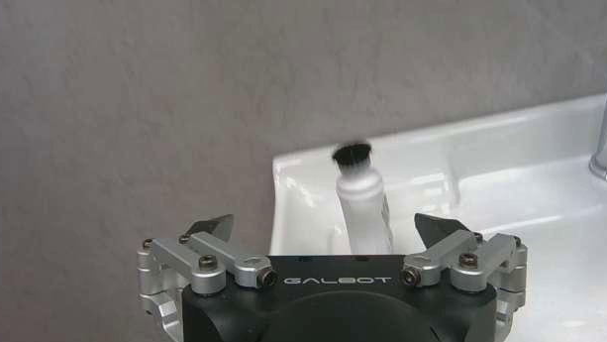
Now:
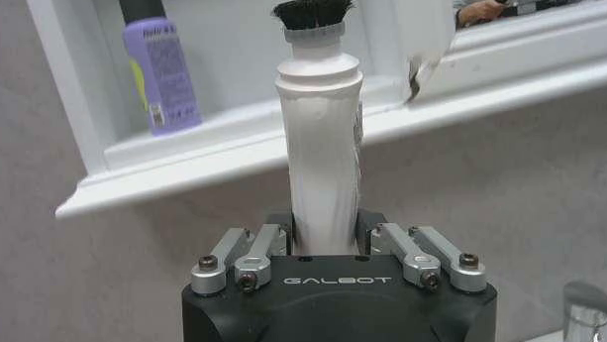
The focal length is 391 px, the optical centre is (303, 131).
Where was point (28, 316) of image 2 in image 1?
[38, 13]
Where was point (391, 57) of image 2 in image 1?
out of view
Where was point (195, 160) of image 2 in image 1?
out of view
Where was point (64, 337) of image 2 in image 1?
[75, 40]
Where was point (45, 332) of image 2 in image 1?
[56, 33]
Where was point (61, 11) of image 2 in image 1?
out of view
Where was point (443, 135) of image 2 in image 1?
out of view
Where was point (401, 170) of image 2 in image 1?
out of view
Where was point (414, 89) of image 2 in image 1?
out of view
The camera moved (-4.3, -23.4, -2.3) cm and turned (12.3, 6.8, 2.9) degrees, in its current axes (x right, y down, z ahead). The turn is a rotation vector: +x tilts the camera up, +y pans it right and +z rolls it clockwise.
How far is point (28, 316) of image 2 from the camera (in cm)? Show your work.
Match in image 1: (38, 13)
Lens distortion: small
With the camera's turn undone = (38, 13) rotated by (-12.3, -6.8, -2.9) degrees = (-28, 109)
Parallax in y = 109 - 316 = -207 px
Pixels from centre = 109 - 131 = -22 px
Depth = (focal length * move down - pixels from centre * move ahead) / parallax = (391 * (-23.4) - (-22) * (-2.3)) / (-207) = (-9149.4 - 50.6) / (-207) = -9200 / (-207) = 44.4 cm
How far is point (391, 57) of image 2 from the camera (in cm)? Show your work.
Match in image 1: out of view, so can't triangulate
Estimated depth ~ 34.9 cm
